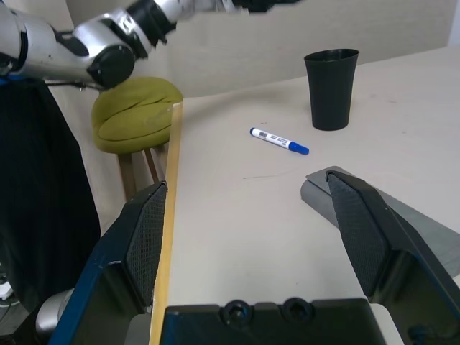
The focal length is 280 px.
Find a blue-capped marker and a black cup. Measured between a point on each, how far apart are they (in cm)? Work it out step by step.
Blue-capped marker: at (290, 145), depth ≈ 45.1 cm
Black cup: at (331, 68), depth ≈ 42.6 cm
Difference in the image plane ≈ 12.9 cm
Depth difference = 45.1 - 42.6 = 2.5 cm
Total distance = sqrt(difference in the image plane^2 + depth difference^2) = sqrt(12.9^2 + 2.5^2) = 13.1 cm
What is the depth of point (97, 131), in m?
0.980
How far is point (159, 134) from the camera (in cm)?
88.9
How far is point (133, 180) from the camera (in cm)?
105.8
